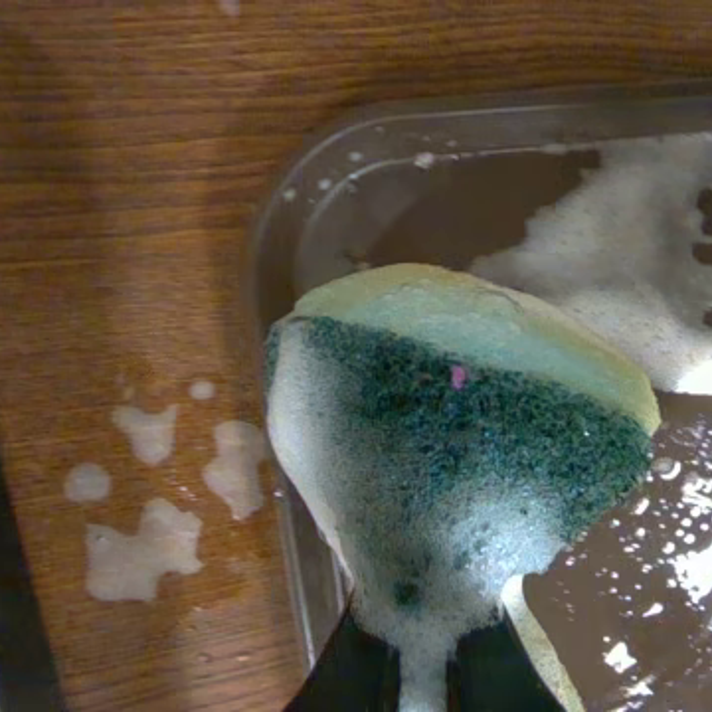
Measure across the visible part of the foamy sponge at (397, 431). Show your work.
Real span ≈ 4.5 cm
Edges: (276, 327), (549, 562)
Span in the image = √((549 − 276)² + (562 − 327)²) = 360 px
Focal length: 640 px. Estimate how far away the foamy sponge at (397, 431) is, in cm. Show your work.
Depth = focal length × real span / span in the image = 640 × 4.5 / 360 = 8.0 cm
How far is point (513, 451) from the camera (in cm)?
7.4
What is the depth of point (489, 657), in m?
0.06
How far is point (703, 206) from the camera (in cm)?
20.3
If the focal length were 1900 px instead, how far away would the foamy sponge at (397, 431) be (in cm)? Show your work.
Depth = focal length × real span / span in the image = 1900 × 4.5 / 360 = 23.8 cm
